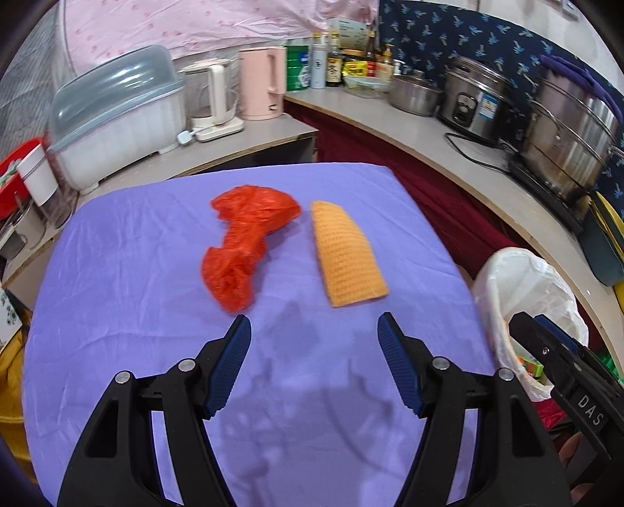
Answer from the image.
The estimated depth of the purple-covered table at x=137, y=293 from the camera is 23.0 cm.
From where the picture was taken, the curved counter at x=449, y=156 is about 45.1 cm away.
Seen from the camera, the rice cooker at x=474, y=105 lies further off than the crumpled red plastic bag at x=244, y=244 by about 25.5 cm.
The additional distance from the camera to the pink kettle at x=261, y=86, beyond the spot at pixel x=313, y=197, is 21.2 cm.
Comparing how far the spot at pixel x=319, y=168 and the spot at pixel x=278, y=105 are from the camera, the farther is the spot at pixel x=278, y=105.
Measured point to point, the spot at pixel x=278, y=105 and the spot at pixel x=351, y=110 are 23.5 cm apart.
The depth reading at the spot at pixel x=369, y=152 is 62.6 cm.
